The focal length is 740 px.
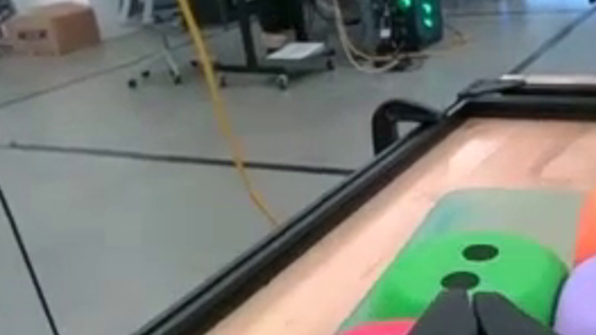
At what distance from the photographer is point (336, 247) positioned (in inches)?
20.95

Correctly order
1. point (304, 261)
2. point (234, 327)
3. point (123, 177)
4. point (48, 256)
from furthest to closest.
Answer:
point (123, 177)
point (48, 256)
point (304, 261)
point (234, 327)

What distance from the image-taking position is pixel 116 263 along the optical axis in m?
2.534

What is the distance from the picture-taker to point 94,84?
5.272m

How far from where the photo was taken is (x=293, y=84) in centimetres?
449.5

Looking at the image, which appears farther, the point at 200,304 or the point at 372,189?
the point at 372,189

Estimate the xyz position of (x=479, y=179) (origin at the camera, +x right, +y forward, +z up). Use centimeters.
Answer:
(15.3, 60.6, -1.1)

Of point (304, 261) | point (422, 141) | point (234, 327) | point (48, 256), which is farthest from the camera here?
point (48, 256)

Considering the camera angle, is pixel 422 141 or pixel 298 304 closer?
pixel 298 304

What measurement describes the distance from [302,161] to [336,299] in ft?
9.028

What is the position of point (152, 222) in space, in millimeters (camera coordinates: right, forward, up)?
(-530, 2835, -209)

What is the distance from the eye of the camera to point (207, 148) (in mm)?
3567

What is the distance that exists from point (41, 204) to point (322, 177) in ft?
3.912

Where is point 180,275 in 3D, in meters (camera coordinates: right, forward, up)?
(-0.364, 2.385, -0.342)

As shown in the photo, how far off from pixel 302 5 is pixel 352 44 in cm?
41.2

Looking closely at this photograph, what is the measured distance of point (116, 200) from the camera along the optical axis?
3.111 metres

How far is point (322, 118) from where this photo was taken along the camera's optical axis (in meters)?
3.751

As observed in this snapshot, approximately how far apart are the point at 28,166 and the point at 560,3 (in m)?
3.576

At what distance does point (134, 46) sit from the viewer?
6179 millimetres

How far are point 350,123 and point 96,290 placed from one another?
161.7cm

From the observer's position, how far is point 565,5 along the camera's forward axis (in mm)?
4927

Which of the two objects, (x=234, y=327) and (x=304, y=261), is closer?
(x=234, y=327)

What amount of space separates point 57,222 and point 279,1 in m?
2.510
